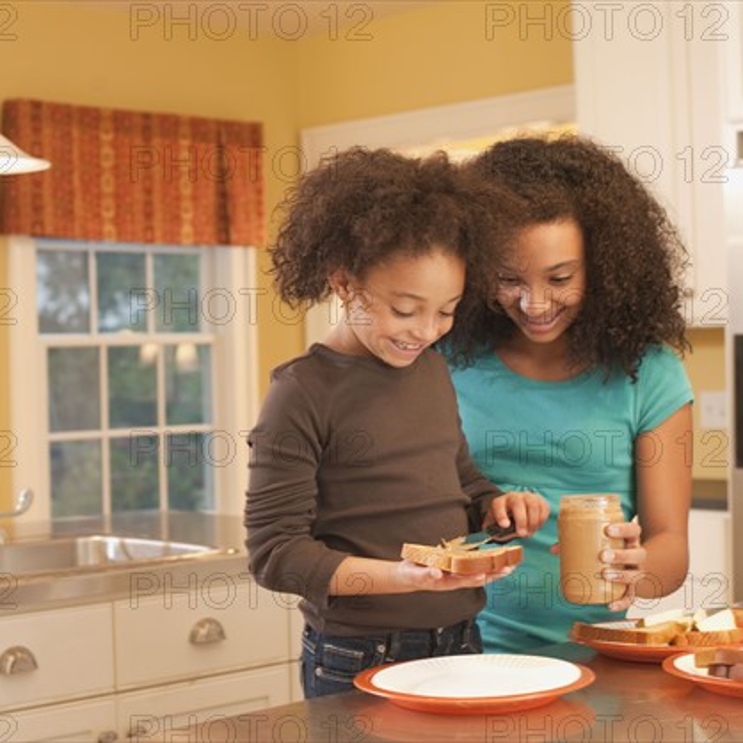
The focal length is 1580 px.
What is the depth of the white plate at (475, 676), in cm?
167.2
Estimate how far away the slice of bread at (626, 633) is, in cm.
184.4
